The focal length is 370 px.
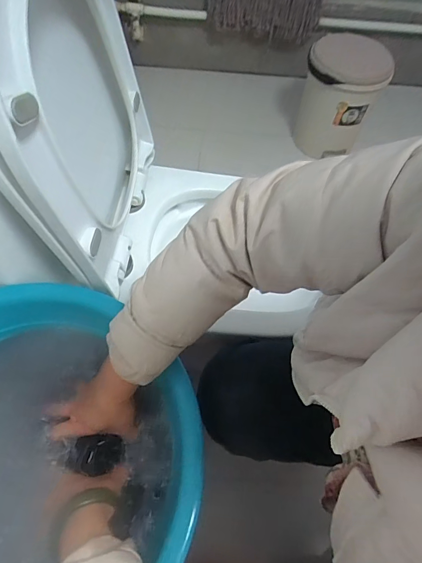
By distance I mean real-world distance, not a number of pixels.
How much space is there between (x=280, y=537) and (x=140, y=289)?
2.373ft

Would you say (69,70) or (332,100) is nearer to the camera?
(69,70)

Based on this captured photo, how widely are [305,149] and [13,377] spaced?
1.174 meters

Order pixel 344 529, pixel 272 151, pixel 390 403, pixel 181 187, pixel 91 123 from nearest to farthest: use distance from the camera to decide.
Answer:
pixel 390 403, pixel 344 529, pixel 91 123, pixel 181 187, pixel 272 151

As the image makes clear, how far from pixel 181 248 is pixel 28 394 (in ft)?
1.002

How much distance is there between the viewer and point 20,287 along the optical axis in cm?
48.3

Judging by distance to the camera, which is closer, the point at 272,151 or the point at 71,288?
the point at 71,288

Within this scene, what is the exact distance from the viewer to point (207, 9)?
56.82 inches

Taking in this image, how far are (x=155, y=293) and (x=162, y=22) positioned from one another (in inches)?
61.55

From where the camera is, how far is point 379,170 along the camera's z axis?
0.803ft

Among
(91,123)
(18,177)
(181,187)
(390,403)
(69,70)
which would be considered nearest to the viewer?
(390,403)

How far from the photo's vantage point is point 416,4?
1365 mm

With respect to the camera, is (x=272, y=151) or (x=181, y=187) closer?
(x=181, y=187)

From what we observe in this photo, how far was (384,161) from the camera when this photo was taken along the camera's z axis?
0.246m

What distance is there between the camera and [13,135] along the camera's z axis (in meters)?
0.309

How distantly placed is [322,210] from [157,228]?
0.547m

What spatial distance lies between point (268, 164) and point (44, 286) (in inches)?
46.44

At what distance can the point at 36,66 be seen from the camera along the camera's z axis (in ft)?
1.932

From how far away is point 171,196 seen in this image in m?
0.747

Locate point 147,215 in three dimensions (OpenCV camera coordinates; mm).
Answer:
(-129, -134, 755)

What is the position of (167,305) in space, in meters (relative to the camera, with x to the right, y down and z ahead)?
(-0.042, 0.023, 0.362)

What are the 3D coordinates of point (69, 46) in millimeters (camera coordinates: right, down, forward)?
(-208, -346, 543)

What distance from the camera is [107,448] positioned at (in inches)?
17.80
